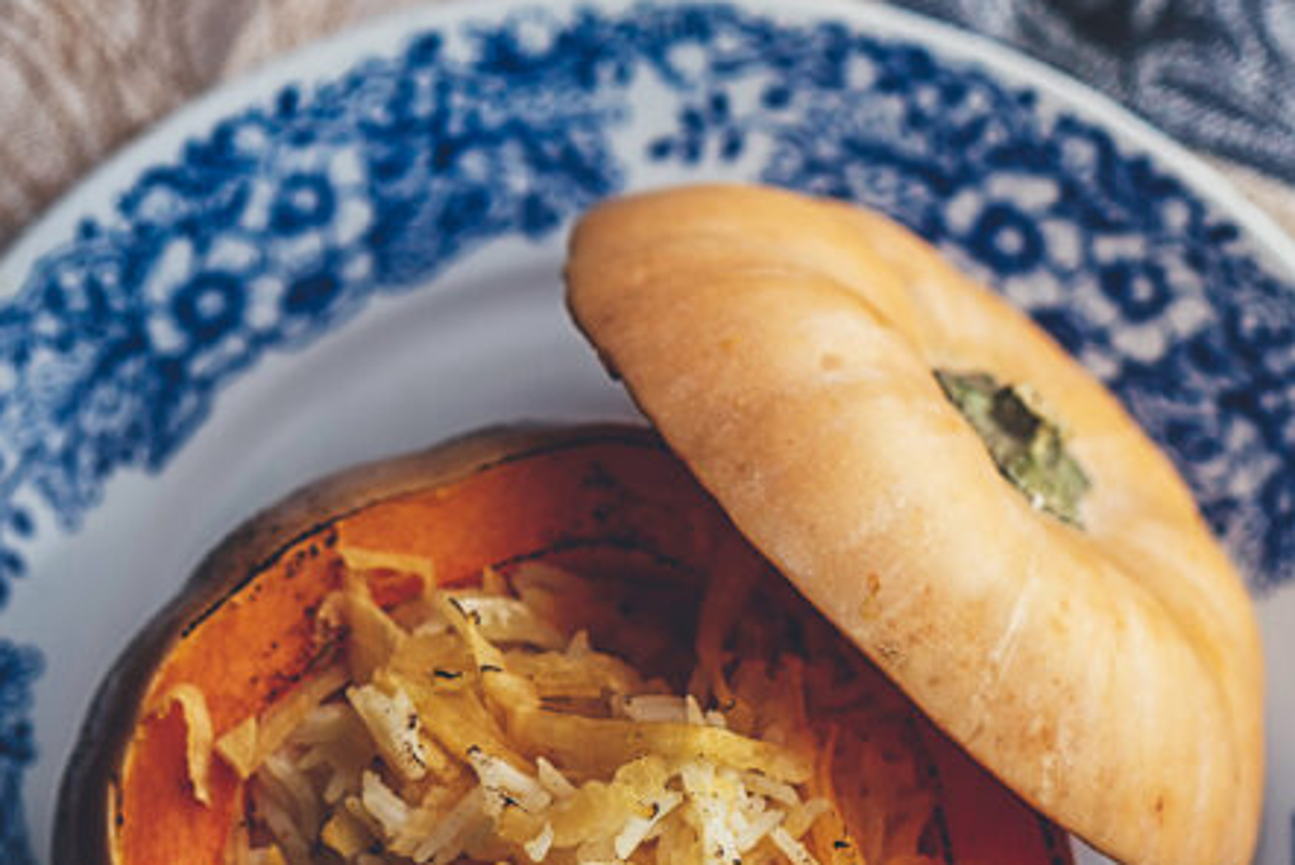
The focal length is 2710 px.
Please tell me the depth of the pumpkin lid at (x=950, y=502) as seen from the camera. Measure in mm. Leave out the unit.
354
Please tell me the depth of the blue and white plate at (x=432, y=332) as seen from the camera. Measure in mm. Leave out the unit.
418
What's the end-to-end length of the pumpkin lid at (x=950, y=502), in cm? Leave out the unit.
12
